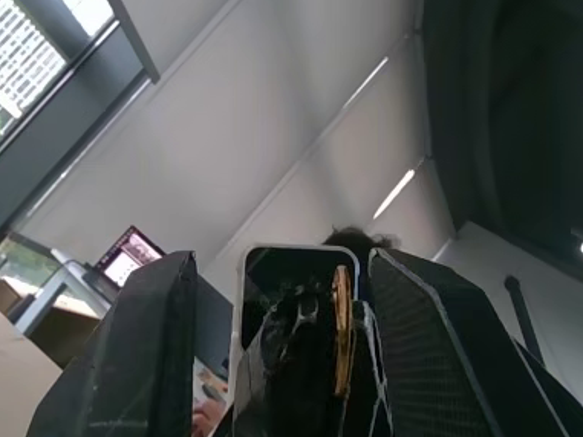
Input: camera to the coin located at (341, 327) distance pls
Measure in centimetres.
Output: 10.5 centimetres
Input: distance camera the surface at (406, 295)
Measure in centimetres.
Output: 9.0 centimetres
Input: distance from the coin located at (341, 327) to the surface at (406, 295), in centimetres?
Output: 1.9 centimetres
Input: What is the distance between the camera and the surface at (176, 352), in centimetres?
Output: 7.2 centimetres
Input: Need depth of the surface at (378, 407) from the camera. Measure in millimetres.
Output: 117 millimetres
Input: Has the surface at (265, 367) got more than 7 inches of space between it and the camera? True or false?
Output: false
